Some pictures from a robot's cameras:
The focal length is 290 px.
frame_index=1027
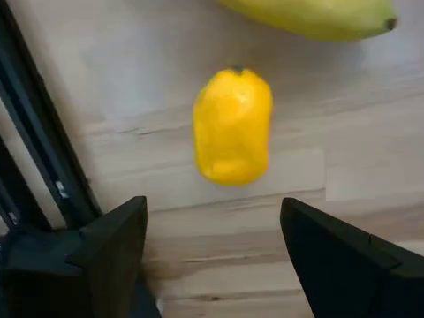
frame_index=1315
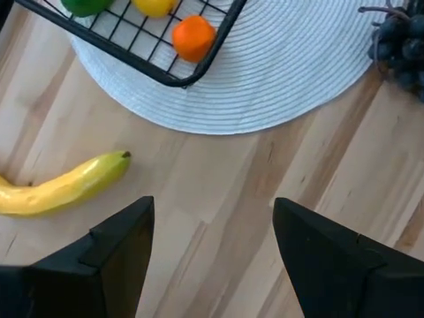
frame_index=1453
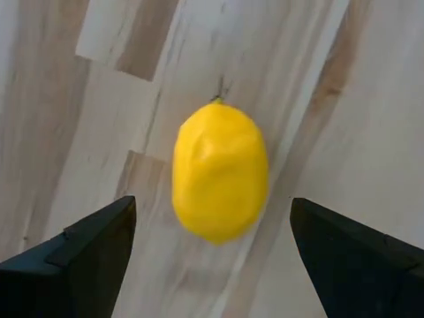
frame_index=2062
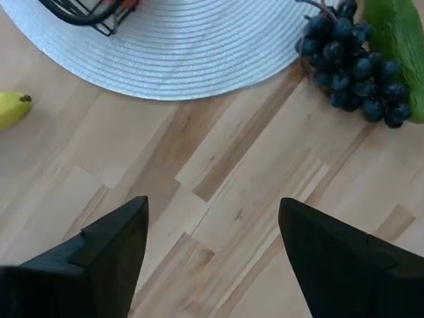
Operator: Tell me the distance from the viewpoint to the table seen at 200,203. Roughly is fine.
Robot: The table seen at 200,203 appears at a camera distance of 31 cm.
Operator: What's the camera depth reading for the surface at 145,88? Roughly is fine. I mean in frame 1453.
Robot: The camera depth at the surface at 145,88 is 16 cm.
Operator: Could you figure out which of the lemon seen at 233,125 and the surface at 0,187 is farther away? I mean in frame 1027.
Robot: For the lemon seen at 233,125 versus the surface at 0,187, the deeper object is the surface at 0,187.
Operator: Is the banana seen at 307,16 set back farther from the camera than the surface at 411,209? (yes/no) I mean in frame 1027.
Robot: no
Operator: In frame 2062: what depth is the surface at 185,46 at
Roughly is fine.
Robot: In camera coordinates, the surface at 185,46 has a depth of 28 cm.
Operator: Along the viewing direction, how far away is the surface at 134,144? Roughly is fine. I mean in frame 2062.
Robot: The surface at 134,144 has a depth from the camera of 29 cm.
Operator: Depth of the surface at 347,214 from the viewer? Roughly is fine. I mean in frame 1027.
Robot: The surface at 347,214 appears at a camera distance of 21 cm.
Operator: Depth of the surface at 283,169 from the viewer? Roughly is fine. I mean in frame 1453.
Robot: Seen from the camera, the surface at 283,169 lies at a depth of 17 cm.
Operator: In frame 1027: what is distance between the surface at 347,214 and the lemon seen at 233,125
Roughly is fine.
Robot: The surface at 347,214 and the lemon seen at 233,125 are 12 cm apart.
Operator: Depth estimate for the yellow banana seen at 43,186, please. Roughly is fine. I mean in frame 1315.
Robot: The photo places the yellow banana seen at 43,186 at a depth of 29 cm.
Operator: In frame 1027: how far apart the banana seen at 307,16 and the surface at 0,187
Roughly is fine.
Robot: In the real scene, the banana seen at 307,16 and the surface at 0,187 are separated by 24 cm, point to point.
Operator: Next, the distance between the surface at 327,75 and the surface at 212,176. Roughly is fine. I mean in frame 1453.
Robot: A straight line from the surface at 327,75 to the surface at 212,176 would be 10 cm long.
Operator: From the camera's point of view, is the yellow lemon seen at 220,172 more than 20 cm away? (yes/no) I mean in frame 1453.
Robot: no
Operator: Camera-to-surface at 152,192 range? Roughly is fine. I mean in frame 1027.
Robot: Relative to the camera, the surface at 152,192 sits at a depth of 22 cm.
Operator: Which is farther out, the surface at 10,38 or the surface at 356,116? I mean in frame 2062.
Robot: Between the surface at 10,38 and the surface at 356,116, the object deeper in the scene is the surface at 356,116.
